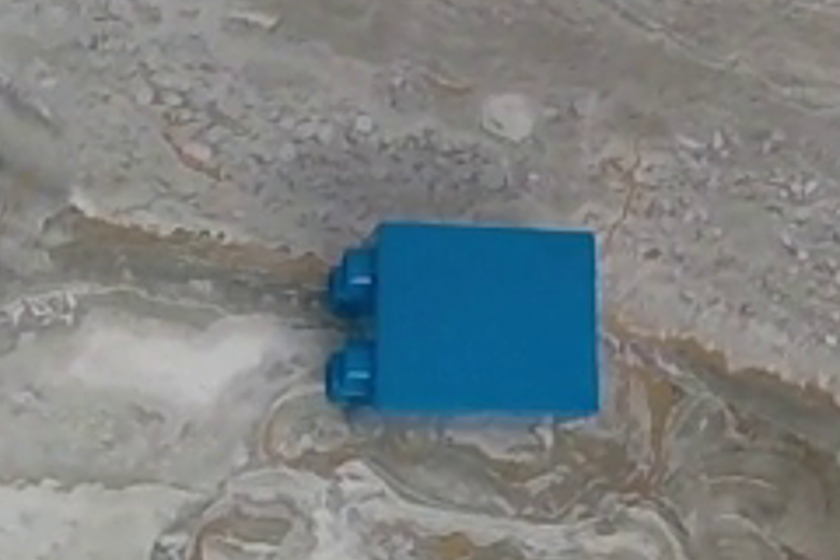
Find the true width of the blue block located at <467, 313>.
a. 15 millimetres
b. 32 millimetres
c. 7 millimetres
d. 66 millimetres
b

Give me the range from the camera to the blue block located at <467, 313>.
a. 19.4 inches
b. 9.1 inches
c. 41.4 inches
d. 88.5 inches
b

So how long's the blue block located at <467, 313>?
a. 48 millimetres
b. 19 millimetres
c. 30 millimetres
a

